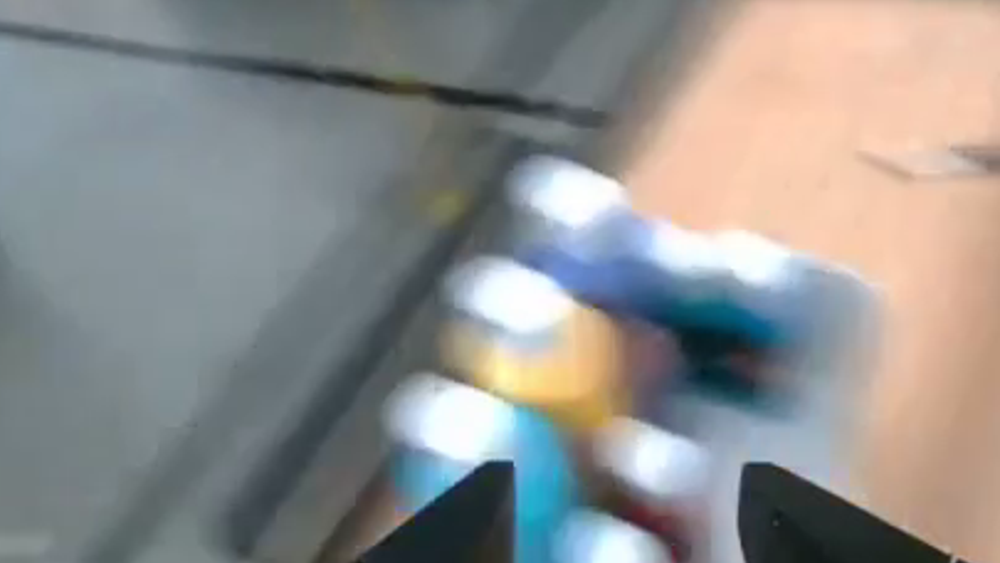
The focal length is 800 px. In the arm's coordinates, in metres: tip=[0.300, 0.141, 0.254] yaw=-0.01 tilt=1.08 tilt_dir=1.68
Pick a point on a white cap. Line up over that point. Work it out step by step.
White cap: at (450, 421)
Spot straight below the gripper: below the picture
Gap right in the picture ≈ -0.067 m
Gap up in the picture ≈ 0.093 m
Picture right, in the arm's axes = (cos(yaw), sin(yaw)) = (cos(-0.01), sin(-0.01)) = (1.000, -0.010)
Picture up, in the arm's axes = (-sin(yaw), cos(yaw)) = (0.010, 1.000)
Move = gap right × picture right + gap up × picture up = -0.067 × (1.000, -0.010) + 0.093 × (0.010, 1.000) = (-0.066, 0.094) m
New position = tip + move = (0.300, 0.141) + (-0.066, 0.094) = (0.234, 0.235) m
Distance to move = √((-0.066)² + 0.094²) = 0.115 m
Lined up before moving (within 0.02 m)? 0.115 ≥ 0.02, so no
